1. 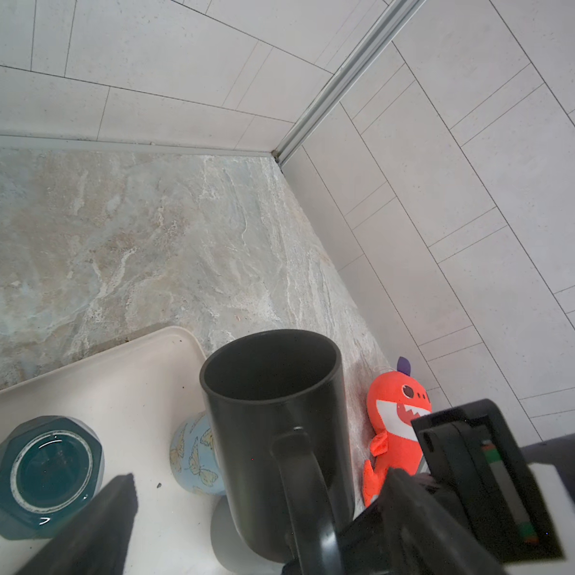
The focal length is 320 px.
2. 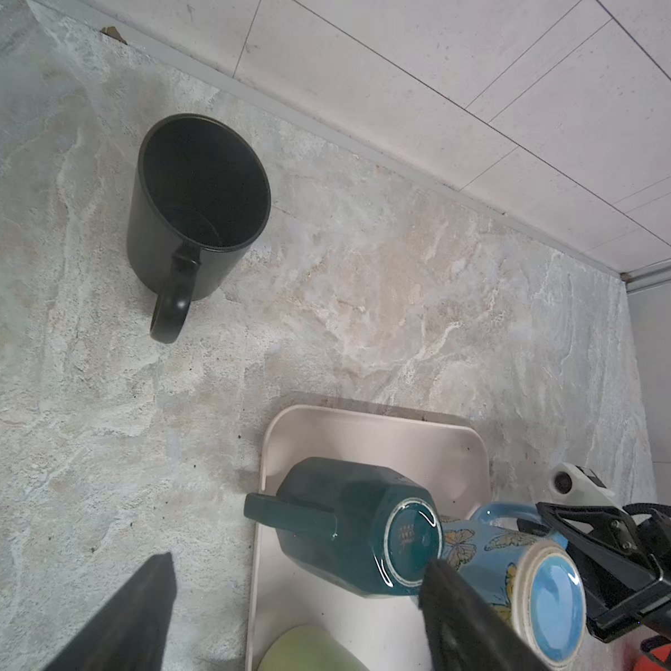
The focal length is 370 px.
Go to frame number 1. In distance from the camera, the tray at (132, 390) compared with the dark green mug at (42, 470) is farther.
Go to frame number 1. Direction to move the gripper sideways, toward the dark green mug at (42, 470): left.
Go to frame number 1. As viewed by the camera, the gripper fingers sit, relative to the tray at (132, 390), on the right.
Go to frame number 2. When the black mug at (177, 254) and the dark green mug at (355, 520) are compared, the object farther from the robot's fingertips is the black mug.
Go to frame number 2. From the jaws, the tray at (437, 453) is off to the right as seen in the photo.
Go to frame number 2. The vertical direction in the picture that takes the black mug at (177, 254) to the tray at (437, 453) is down.
